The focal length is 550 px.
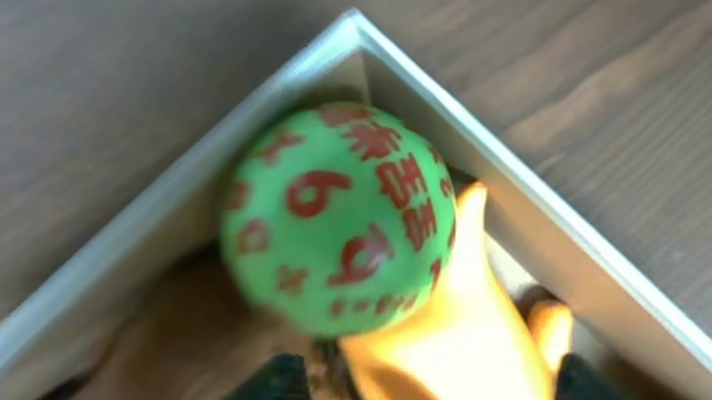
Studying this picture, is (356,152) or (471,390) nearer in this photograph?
(356,152)

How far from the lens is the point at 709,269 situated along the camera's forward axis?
0.22m

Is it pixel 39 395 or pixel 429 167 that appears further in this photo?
pixel 39 395

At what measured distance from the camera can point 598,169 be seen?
233mm

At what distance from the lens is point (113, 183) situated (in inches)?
9.88

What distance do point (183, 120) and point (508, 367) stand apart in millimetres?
174

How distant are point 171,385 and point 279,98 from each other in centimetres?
8.3

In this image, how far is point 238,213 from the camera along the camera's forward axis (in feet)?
0.44

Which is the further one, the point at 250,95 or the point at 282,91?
the point at 250,95

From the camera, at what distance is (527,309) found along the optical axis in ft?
0.74

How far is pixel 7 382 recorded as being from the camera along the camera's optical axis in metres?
0.15

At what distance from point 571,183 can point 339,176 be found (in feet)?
0.47

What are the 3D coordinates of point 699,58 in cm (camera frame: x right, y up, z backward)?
(16.0, 6.6, -23.6)

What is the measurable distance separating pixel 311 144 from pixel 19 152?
18.4 centimetres

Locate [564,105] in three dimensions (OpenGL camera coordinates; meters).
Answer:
(0.095, 0.043, -0.239)

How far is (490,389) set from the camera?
0.540 ft

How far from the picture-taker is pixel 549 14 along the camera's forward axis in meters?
0.25

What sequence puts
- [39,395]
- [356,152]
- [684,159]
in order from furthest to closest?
[684,159] → [39,395] → [356,152]

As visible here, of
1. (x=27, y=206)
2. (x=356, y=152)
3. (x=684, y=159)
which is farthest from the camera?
(x=27, y=206)

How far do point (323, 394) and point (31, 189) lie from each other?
0.556 ft

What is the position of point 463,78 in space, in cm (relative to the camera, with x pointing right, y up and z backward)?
(4.9, 5.5, -24.5)

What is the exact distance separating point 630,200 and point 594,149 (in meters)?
0.03

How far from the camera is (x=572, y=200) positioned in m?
0.23
